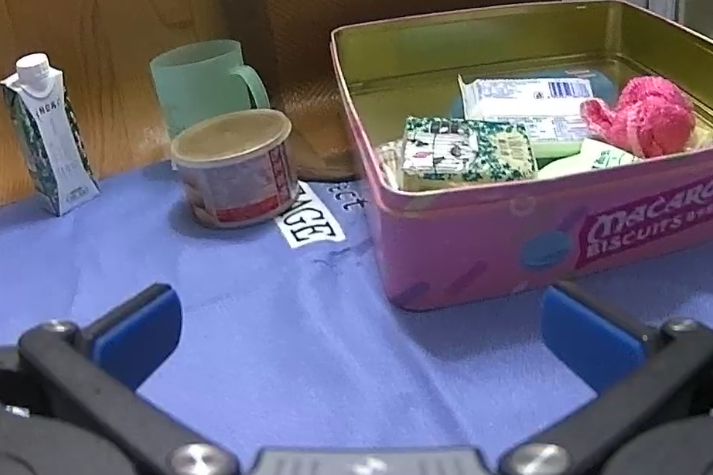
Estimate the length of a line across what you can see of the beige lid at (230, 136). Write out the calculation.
Actual size ≈ 8.5 cm
Endpoints: (172, 151), (290, 122)
Size in pixels = √((290 - 172)² + (151 - 122)²) = 122 px
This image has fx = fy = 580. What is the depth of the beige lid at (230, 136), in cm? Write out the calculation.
Distance = focal length · actual size / size in pixels = 580 · 8.5 / 122 = 40.4 cm
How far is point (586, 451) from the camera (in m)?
0.060
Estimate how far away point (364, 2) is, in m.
0.547
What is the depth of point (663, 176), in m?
0.266
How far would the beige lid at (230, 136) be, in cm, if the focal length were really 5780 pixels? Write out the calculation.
Distance = focal length · actual size / size in pixels = 5780 · 8.5 / 122 = 402.7 cm
